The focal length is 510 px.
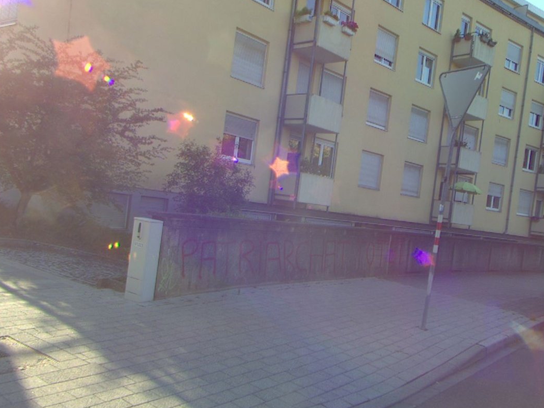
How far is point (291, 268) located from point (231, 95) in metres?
10.4

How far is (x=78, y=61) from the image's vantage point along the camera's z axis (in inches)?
518

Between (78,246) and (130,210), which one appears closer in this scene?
(78,246)

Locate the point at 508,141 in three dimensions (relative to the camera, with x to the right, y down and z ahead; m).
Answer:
(14.59, -3.69, 30.23)

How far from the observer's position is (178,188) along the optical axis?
54.7 feet

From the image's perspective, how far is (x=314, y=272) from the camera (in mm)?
9221

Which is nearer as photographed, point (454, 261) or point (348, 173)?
point (454, 261)

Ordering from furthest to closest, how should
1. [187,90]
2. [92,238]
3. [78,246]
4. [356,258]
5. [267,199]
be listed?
[267,199]
[187,90]
[92,238]
[78,246]
[356,258]

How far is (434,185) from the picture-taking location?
87.2 feet

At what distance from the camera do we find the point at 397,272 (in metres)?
11.7

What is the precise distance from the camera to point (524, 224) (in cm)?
3143

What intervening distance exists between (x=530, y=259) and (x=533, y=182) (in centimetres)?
1647

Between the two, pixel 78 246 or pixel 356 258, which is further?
pixel 78 246

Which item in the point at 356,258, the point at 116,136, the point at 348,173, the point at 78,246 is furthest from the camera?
the point at 348,173

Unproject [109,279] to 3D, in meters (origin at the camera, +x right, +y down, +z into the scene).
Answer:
(-2.36, 1.06, 7.78)

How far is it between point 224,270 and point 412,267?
6163 millimetres

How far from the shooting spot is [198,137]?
17096mm

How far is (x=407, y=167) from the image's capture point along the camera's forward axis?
25.4 metres

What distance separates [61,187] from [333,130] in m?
10.8

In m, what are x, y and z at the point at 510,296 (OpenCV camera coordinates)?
(5.37, 2.00, 10.96)

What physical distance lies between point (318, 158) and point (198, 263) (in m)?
17.2

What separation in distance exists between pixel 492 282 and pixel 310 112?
887cm

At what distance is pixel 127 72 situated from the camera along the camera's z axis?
43.5ft
